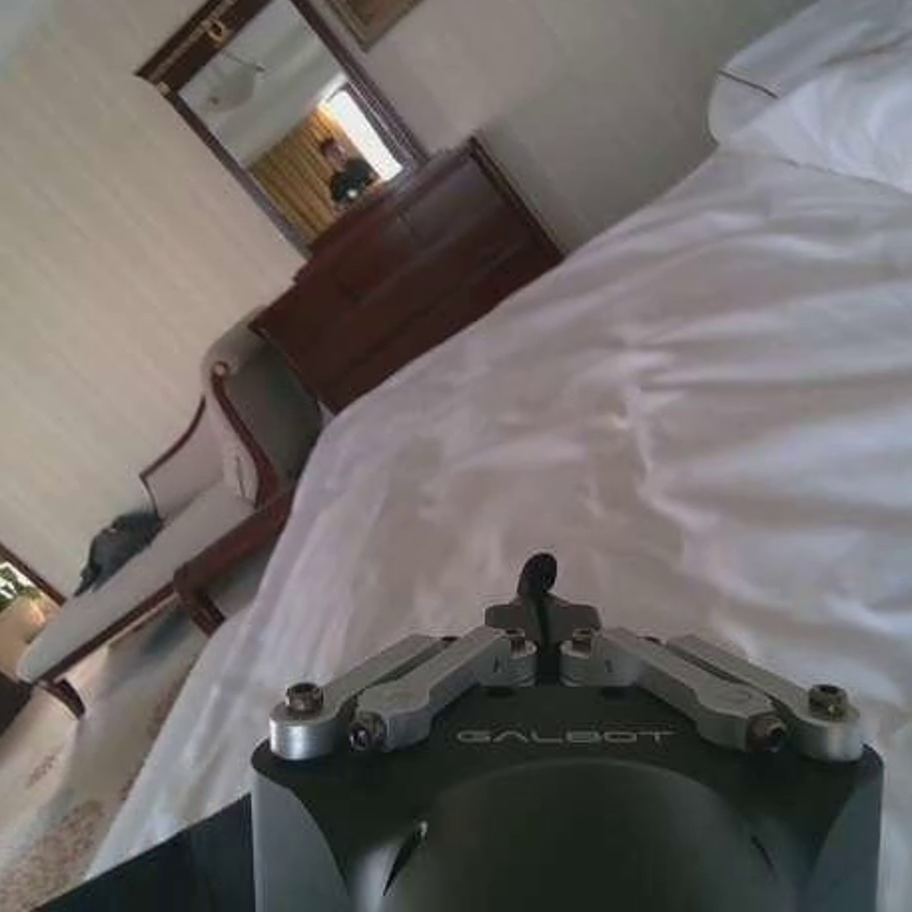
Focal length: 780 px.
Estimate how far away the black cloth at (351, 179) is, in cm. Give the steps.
Actual size ≈ 22.2 cm
Endpoints: (332, 200), (368, 163)
Size in the image = √((368 − 332)² + (200 − 163)²) = 52 px
Distance = focal length × actual size ÷ size in the image = 780 × 22.2 ÷ 52 = 333.0 cm
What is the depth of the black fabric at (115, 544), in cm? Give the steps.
Actual size ≈ 44.6 cm
Endpoints: (80, 575), (153, 513)
Size in the image = √((153 − 80)² + (575 − 513)²) = 96 px
Distance = focal length × actual size ÷ size in the image = 780 × 44.6 ÷ 96 = 362.4 cm
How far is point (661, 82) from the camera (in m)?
3.197
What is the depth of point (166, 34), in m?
3.125
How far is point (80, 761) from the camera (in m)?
3.167
